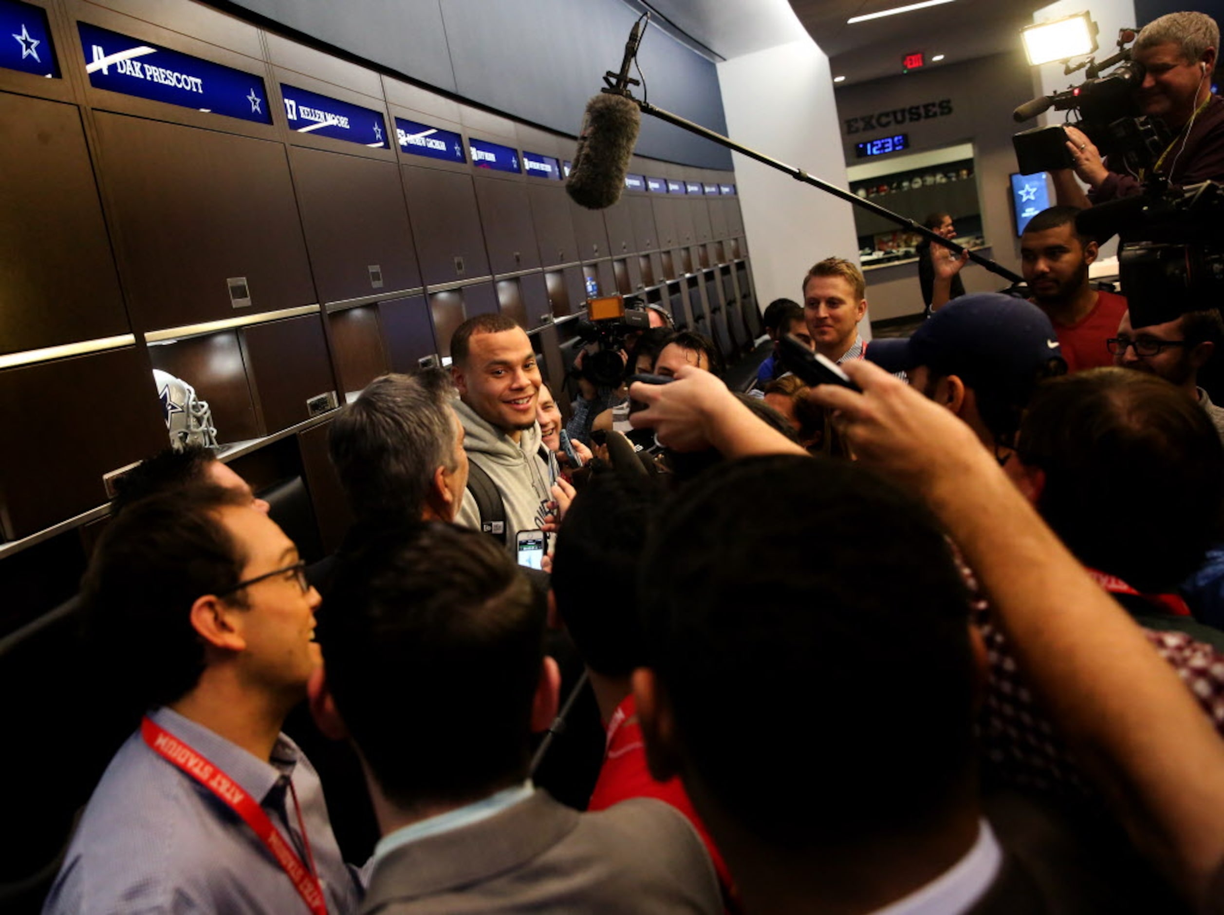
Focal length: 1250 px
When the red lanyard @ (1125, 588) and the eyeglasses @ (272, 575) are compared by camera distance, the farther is the eyeglasses.
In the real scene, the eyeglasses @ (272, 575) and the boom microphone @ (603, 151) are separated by 4.0 feet, point to point.
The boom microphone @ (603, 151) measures 0.3 feet across.
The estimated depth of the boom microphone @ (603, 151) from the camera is 8.1 feet.
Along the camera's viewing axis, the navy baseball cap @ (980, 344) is 5.2 feet out.
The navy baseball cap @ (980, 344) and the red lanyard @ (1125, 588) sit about 1.3 feet from each other.
